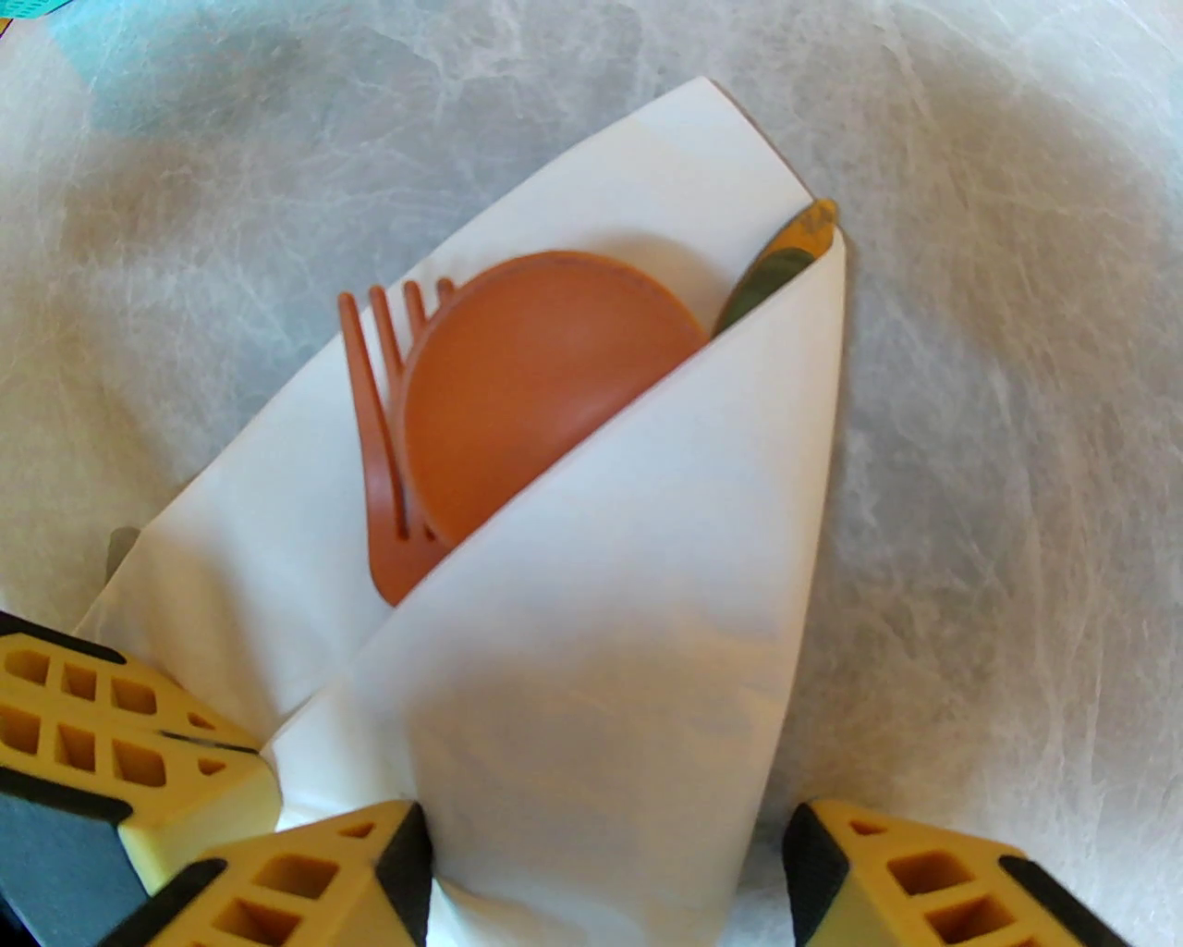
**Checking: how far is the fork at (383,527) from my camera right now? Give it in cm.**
8.8 cm

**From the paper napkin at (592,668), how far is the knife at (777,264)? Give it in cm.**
6.1 cm

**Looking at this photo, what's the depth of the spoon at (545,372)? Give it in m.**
0.077 m

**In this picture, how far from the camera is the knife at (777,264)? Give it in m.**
0.080 m

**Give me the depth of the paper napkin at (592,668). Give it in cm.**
7.9 cm

